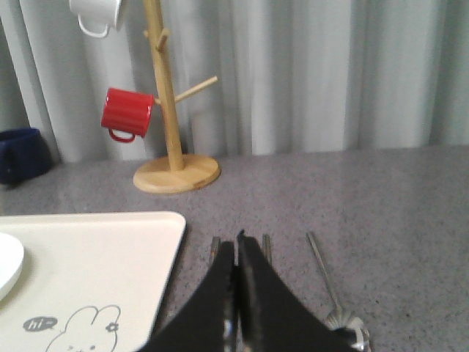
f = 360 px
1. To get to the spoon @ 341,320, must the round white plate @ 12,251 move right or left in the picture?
right
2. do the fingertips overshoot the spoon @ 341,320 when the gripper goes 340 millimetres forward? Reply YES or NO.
YES
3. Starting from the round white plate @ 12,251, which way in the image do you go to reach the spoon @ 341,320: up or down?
down
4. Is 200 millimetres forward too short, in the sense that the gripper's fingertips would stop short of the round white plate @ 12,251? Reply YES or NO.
YES
